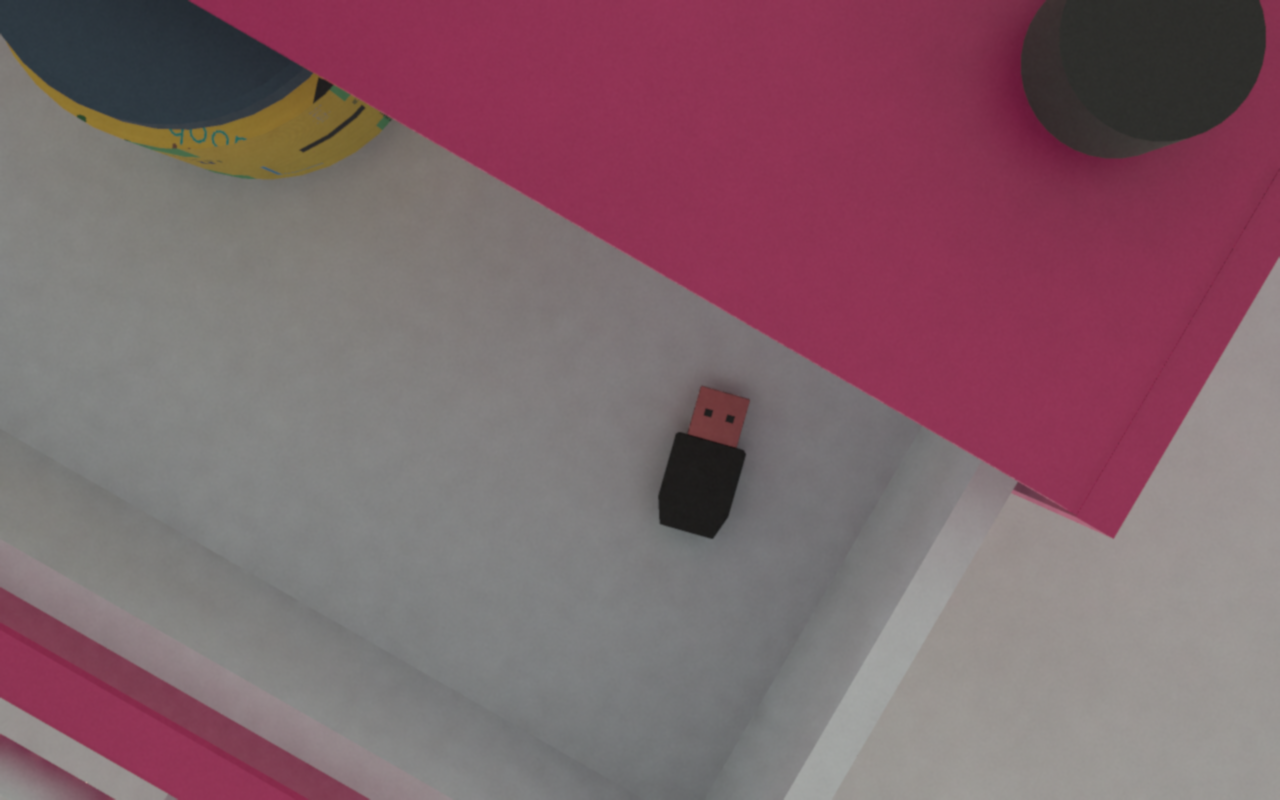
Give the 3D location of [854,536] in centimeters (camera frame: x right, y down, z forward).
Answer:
(5.1, 3.2, 54.5)

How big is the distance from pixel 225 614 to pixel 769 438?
5.37 inches

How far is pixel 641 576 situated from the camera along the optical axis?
54.5 cm

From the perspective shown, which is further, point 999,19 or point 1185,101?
point 999,19

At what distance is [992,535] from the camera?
0.979 meters

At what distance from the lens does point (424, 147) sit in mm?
542

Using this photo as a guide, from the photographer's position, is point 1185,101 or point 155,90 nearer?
point 1185,101

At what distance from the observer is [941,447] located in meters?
0.498

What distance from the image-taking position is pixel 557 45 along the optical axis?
1.325 feet

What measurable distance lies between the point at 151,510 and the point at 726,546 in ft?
0.448

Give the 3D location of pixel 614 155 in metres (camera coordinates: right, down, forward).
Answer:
(-0.004, -0.043, 0.405)

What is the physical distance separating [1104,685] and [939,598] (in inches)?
22.20

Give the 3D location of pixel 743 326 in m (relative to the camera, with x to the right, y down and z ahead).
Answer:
(0.024, -0.017, 0.543)

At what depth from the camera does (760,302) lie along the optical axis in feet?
1.330

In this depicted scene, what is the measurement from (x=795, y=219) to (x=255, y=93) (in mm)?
104

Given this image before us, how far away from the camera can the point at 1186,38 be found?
367 mm

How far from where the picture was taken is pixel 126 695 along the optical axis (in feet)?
1.372

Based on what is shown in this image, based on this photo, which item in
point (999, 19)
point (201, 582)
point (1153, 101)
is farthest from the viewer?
point (201, 582)

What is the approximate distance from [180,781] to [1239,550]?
0.656 m

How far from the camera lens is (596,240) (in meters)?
0.543

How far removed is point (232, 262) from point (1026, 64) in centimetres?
22.0

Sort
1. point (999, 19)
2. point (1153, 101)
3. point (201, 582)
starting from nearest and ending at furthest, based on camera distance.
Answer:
1. point (1153, 101)
2. point (999, 19)
3. point (201, 582)

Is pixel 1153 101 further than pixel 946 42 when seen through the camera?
No
